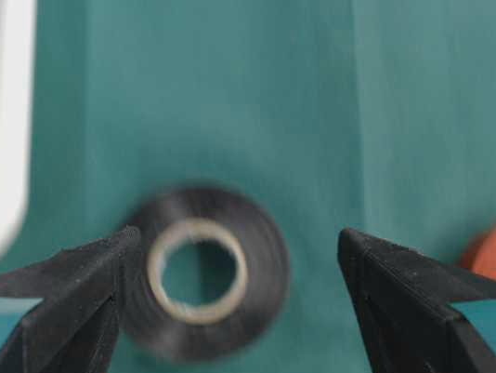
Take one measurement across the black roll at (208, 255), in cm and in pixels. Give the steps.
True span ≈ 6.4 cm
Opposite edges: (198, 359), (215, 187)
Apparent span = √((215 − 198)² + (359 − 187)²) = 173 px
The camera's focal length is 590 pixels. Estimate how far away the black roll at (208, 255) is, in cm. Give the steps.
Depth = focal length × true span ÷ apparent span = 590 × 6.4 ÷ 173 = 21.8 cm
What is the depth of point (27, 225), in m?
0.237
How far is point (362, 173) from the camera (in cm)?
24.9
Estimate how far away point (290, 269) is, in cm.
22.3
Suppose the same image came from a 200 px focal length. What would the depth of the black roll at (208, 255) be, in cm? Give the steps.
Depth = focal length × true span ÷ apparent span = 200 × 6.4 ÷ 173 = 7.4 cm
